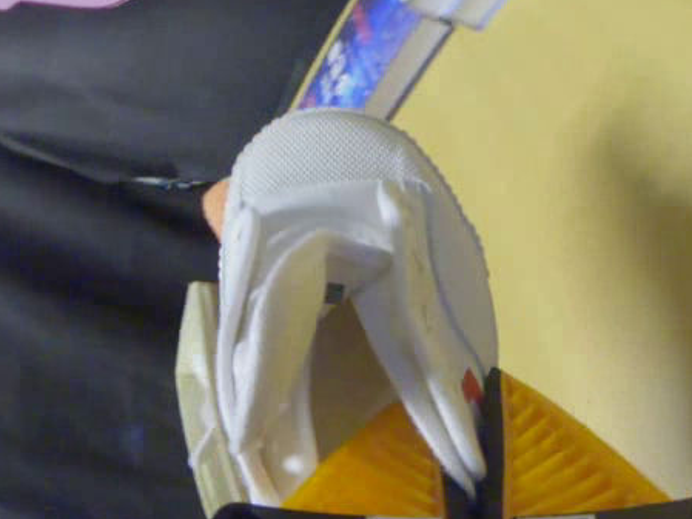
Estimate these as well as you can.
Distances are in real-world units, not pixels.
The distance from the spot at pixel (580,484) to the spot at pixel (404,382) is 5 centimetres.
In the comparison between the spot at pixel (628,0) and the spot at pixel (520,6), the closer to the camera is the spot at pixel (628,0).
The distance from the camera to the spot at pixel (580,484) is 9 centimetres.
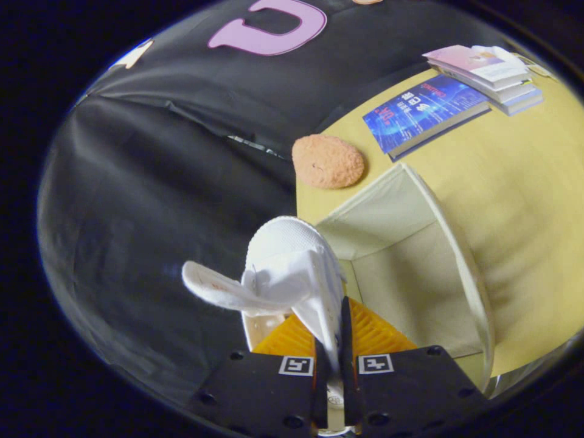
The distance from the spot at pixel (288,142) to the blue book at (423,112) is 58 centimetres.
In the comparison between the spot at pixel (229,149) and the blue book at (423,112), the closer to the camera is the blue book at (423,112).
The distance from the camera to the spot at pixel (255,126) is 70 centimetres.
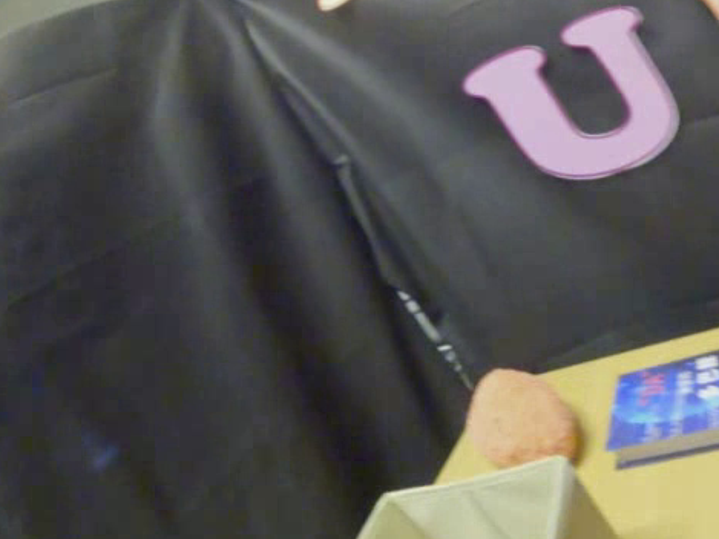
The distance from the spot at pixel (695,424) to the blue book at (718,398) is 5 centimetres.
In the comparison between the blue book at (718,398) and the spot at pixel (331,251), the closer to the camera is the blue book at (718,398).
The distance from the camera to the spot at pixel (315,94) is 101 centimetres.
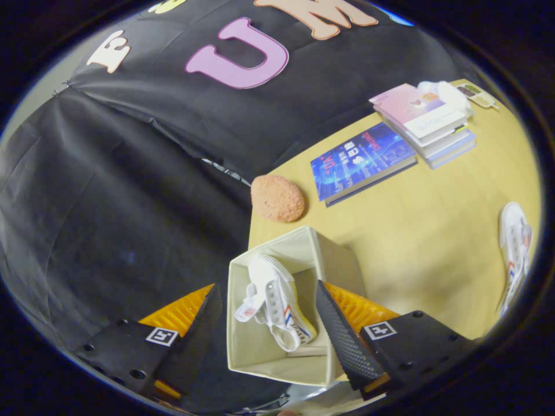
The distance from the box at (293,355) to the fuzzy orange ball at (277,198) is 46 centimetres.
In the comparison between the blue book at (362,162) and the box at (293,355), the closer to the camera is the box.
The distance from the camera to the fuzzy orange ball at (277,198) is 50 centimetres.
